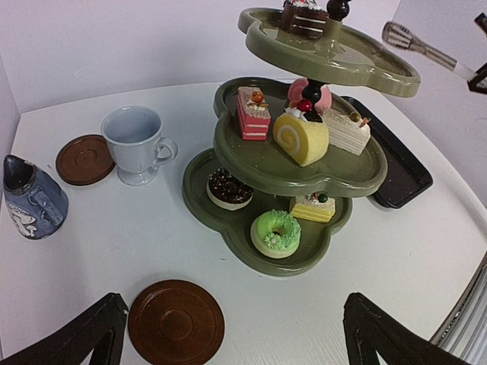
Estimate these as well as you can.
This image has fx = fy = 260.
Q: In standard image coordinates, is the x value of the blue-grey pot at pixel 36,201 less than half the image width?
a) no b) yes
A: b
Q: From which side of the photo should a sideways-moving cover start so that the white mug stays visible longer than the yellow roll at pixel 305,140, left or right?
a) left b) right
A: b
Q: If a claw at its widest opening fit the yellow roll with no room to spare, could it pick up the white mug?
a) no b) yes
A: a
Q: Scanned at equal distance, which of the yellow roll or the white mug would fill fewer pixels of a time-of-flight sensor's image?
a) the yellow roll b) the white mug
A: a
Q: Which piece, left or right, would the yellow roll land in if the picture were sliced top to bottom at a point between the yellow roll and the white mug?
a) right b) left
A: a
